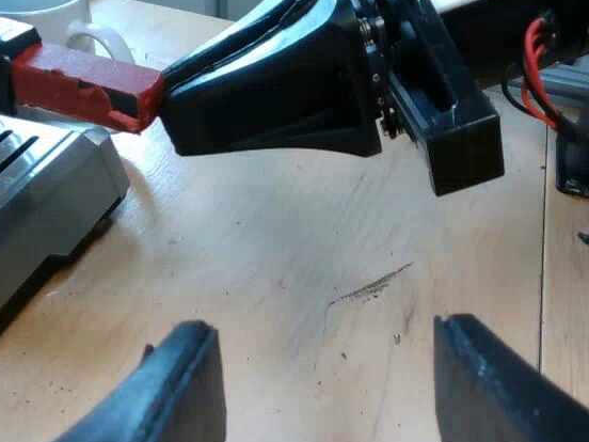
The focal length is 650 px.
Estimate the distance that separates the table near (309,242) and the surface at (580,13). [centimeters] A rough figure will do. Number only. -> 22
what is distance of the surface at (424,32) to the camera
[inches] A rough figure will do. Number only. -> 7
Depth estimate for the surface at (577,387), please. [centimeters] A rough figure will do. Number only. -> 32
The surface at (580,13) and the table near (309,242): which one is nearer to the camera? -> surface at (580,13)
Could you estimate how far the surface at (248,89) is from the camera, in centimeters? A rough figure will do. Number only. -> 21
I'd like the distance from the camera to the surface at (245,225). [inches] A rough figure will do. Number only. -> 16
